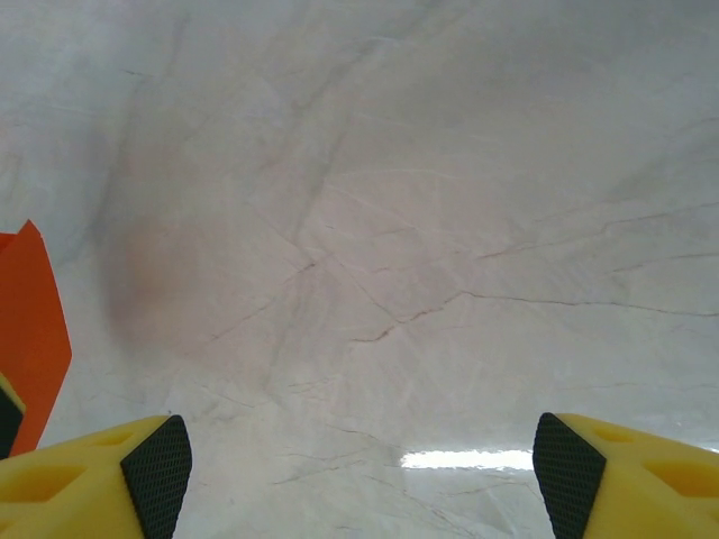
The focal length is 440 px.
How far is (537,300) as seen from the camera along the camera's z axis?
177 mm

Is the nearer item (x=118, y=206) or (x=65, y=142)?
(x=118, y=206)

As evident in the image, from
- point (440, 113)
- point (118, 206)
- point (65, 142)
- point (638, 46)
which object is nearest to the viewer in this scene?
point (638, 46)

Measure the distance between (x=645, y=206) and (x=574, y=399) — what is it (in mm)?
78

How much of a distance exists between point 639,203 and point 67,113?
40.4cm

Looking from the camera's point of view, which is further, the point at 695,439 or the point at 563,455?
the point at 695,439

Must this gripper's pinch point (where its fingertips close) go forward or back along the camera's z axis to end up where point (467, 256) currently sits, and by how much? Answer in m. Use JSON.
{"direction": "forward", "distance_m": 0.098}

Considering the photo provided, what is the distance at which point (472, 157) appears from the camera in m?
0.184

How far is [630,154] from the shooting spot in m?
0.154

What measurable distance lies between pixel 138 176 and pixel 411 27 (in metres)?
0.219

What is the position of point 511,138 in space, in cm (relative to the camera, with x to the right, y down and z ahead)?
(6.3, -5.3, 17.5)

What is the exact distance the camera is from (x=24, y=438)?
0.874 ft

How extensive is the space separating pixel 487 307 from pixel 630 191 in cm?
6.9

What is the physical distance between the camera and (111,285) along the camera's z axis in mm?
350

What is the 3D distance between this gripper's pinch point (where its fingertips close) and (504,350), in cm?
11.3

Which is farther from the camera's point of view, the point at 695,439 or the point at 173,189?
the point at 173,189

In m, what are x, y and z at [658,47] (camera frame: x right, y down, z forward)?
(0.102, -0.075, 0.146)

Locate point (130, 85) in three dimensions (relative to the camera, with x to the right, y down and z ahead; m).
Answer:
(-0.156, -0.129, 0.305)

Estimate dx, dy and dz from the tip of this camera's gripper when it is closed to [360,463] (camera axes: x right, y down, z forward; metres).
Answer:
(0.002, 0.068, 0.143)

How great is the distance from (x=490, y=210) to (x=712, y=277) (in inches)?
3.08

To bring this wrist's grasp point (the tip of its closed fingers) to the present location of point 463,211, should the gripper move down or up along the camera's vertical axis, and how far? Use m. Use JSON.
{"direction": "up", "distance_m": 0.061}

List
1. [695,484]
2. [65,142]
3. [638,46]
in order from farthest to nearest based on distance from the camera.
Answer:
[65,142] > [638,46] > [695,484]

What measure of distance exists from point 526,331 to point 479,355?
0.92 inches

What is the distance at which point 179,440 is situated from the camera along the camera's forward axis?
0.296ft

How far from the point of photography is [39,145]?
38.7cm

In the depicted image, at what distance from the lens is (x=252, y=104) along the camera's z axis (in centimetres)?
24.7

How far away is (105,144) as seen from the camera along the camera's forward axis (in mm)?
332
